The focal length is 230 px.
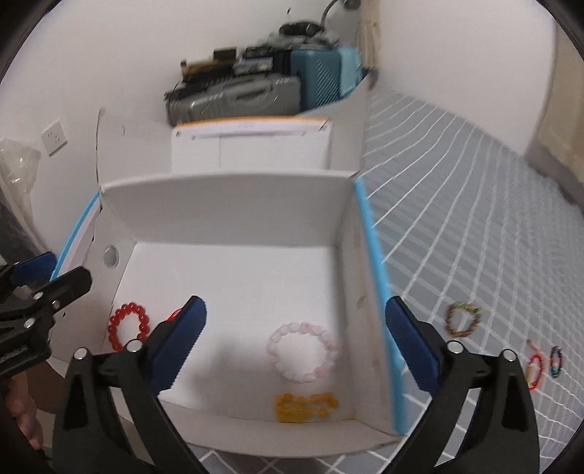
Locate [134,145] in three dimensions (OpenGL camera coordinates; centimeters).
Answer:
(-27.8, 15.7, -28.5)

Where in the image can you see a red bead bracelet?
[129,325]

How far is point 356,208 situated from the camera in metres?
0.21

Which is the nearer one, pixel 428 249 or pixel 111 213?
pixel 111 213

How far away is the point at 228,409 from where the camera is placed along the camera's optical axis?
176mm

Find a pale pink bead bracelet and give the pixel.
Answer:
(302, 352)

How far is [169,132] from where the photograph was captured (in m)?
0.40

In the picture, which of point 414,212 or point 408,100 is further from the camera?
point 408,100

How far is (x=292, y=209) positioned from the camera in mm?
256

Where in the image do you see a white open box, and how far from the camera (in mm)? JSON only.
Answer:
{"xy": [226, 204], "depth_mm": 251}

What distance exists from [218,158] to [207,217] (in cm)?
21.9

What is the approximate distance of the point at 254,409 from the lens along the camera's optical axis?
0.18 meters

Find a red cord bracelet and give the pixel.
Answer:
(535, 370)

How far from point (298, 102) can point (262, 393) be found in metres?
0.87

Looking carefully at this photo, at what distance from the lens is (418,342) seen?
0.07 meters

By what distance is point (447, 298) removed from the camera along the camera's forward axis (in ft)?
0.86

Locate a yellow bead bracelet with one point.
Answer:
(306,407)

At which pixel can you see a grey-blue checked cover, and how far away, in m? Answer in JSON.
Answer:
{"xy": [475, 219], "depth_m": 0.387}

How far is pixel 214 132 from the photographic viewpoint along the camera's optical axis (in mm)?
410

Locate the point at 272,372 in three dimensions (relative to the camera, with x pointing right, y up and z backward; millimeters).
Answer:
(-27, -142, -205)

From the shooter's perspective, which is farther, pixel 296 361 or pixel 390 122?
pixel 390 122

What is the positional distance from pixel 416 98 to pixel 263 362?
3.879ft

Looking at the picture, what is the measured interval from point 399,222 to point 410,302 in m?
0.16
